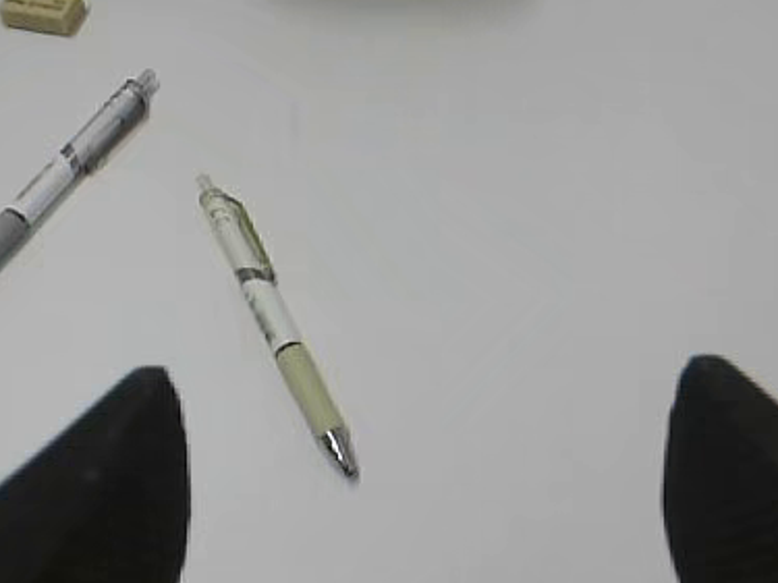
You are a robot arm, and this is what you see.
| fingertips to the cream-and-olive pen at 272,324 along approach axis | 23.2 cm. |
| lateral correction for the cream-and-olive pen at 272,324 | Left. |
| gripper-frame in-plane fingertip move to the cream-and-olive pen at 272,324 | 5.6 cm to the left and 11.6 cm down. |
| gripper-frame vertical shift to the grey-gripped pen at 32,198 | 8.4 cm down. |
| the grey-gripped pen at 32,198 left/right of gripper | Left. |
